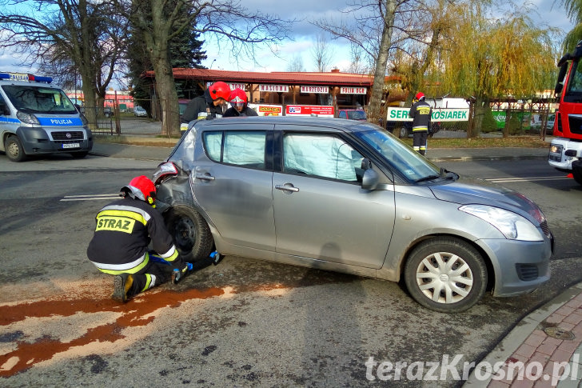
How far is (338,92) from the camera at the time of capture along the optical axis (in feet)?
123

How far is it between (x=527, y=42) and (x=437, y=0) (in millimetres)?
5112

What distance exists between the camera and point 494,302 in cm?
404

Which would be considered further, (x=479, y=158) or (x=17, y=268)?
(x=479, y=158)

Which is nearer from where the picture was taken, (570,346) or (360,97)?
(570,346)

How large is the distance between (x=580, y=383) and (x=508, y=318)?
3.20 ft

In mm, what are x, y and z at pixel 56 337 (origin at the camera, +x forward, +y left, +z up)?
(3324, 1818, -1109)

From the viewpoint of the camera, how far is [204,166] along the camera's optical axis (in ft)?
15.3

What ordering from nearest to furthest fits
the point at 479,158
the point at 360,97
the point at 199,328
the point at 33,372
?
the point at 33,372 → the point at 199,328 → the point at 479,158 → the point at 360,97

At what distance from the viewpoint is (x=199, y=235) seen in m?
4.61

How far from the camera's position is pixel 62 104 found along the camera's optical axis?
13859 mm

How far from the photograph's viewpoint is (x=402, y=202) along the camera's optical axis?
3740mm

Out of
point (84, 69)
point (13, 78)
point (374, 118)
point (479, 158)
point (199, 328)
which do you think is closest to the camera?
point (199, 328)

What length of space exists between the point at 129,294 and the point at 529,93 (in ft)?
75.6

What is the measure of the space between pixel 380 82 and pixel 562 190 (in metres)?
11.2

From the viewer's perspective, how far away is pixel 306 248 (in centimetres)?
412

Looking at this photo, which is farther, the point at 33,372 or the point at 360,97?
the point at 360,97

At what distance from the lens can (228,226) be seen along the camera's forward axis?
450cm

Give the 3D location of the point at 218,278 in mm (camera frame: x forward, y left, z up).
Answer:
(4527, 764, -886)

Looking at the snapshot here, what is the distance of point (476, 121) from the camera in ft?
71.6

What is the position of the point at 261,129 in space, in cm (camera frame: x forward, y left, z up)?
(444, 30, 67)

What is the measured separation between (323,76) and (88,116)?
24.1 metres

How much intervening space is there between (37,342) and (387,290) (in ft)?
9.96
